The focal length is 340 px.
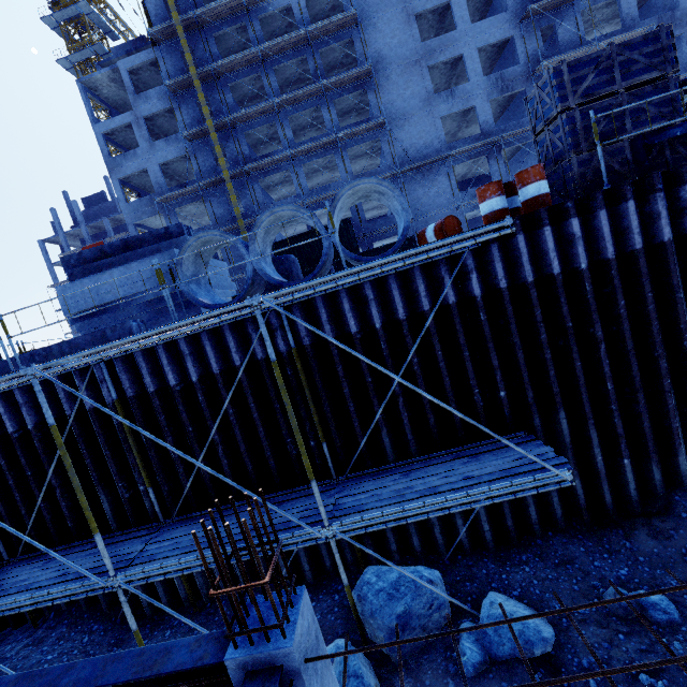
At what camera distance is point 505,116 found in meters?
32.3

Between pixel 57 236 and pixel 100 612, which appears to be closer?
pixel 100 612

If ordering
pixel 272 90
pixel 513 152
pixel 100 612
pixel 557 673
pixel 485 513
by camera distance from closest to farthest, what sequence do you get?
pixel 557 673, pixel 485 513, pixel 100 612, pixel 272 90, pixel 513 152

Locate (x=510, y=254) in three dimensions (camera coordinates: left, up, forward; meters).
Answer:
(-3.22, 1.71, 6.63)

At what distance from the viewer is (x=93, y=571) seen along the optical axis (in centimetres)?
651

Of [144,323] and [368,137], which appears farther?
[368,137]

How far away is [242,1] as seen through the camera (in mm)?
27047

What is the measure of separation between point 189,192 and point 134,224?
6.24 meters

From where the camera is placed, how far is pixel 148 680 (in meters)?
3.27

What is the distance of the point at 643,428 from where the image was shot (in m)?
6.78

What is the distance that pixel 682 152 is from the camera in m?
7.05

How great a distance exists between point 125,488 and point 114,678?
17.5 feet

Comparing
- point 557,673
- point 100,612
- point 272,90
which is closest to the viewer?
point 557,673

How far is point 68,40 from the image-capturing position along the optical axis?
136ft

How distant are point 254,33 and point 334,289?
32946mm

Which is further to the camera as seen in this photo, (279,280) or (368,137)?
(368,137)

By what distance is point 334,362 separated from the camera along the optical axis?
7012 millimetres

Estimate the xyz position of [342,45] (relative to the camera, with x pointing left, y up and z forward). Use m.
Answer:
(0.05, 25.16, 29.02)

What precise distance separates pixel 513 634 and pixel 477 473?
11.4 ft

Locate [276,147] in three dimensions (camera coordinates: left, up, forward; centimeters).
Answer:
(670, 1955, 3428)

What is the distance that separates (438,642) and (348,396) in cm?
433

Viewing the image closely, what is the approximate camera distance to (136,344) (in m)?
5.50

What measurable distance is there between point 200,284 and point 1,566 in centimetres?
785
